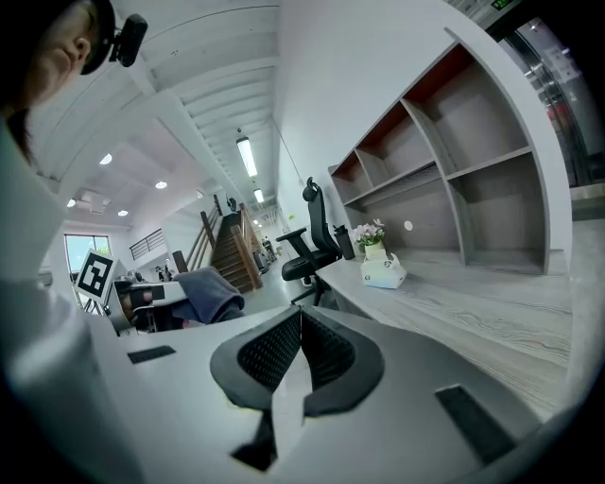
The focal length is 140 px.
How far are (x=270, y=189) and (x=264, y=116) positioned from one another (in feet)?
8.15

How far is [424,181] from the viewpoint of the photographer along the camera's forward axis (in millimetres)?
428

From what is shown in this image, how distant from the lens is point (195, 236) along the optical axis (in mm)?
3172

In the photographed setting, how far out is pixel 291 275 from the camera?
3.615 ft

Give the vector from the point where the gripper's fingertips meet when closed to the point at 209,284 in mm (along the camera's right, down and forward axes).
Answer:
(-132, 15, 77)

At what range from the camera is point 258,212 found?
13.055ft

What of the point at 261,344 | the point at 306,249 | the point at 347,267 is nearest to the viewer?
the point at 261,344

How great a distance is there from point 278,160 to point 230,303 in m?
2.89

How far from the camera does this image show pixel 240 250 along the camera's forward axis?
2.55m

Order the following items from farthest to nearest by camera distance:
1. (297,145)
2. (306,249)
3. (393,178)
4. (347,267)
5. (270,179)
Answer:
(270,179), (297,145), (306,249), (347,267), (393,178)

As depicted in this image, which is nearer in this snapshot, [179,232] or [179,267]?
[179,267]

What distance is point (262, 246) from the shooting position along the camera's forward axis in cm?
386.2

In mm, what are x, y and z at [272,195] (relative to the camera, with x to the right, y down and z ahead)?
(-914, -1261, 4093)

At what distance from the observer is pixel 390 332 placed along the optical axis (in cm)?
6.4

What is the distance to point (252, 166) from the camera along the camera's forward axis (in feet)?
8.37

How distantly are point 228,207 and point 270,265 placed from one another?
7.195 ft

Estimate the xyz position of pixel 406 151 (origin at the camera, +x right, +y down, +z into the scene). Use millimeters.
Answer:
(419, -349, 454)

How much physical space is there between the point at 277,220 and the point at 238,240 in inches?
64.10

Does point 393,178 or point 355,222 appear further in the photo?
point 355,222

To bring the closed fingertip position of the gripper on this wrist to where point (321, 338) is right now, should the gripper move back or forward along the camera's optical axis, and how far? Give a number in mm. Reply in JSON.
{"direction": "back", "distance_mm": 26}

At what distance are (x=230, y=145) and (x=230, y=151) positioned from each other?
0.610 feet

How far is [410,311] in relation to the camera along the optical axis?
0.897 feet

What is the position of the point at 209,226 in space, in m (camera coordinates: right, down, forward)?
(-2.616, -0.316, 3.557)

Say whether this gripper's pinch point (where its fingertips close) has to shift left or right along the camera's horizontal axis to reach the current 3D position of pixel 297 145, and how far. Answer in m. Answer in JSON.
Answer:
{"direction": "left", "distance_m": 0.066}

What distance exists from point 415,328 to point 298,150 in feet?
5.90

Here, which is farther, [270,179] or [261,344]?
[270,179]

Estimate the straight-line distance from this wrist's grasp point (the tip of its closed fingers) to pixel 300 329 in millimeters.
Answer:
20
